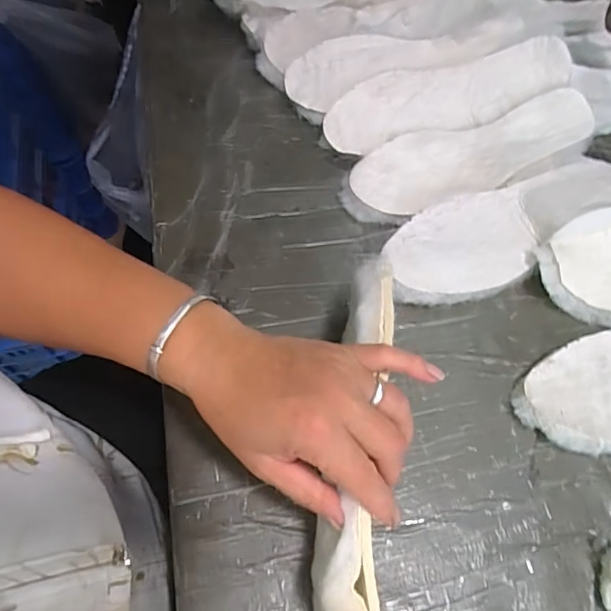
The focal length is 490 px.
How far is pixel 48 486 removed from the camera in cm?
24.0

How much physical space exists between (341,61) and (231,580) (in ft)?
1.538

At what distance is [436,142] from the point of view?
486 mm

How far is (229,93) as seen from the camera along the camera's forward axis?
20.49 inches

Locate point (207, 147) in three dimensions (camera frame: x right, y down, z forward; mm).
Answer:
(-94, -153, 484)

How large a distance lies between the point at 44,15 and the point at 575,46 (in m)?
0.840

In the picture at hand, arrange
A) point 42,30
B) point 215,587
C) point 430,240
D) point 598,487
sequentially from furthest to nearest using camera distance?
point 42,30 → point 430,240 → point 598,487 → point 215,587

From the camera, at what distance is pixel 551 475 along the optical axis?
1.173ft

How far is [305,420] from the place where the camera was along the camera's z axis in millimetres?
243

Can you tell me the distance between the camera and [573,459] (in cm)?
36.1

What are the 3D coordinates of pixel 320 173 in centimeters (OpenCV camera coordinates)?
(1.5, -12.7, 47.7)

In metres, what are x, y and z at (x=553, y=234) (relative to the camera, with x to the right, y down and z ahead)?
(0.218, -0.062, 0.420)

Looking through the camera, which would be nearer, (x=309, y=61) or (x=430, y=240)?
(x=430, y=240)

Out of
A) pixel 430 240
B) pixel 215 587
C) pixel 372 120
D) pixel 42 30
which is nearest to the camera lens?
pixel 215 587

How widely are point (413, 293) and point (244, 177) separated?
19.5cm

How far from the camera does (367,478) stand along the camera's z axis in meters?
0.253

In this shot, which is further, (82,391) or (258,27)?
(258,27)

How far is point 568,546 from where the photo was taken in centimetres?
33.4

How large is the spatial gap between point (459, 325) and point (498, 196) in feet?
0.444

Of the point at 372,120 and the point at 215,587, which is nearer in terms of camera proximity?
the point at 215,587

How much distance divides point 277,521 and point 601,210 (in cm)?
38.1

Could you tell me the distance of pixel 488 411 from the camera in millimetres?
380

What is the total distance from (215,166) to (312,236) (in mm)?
119
